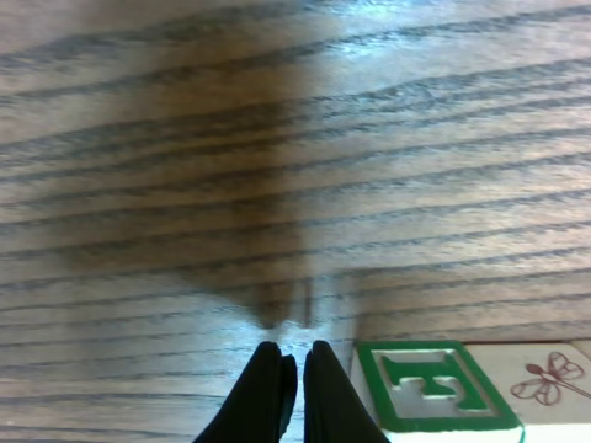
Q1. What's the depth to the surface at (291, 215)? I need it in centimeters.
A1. 9.5 cm

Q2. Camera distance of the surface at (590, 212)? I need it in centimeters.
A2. 10.0 cm

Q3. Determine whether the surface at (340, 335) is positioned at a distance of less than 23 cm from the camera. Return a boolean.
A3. true

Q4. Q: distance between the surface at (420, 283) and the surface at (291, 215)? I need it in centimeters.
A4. 3.8 cm

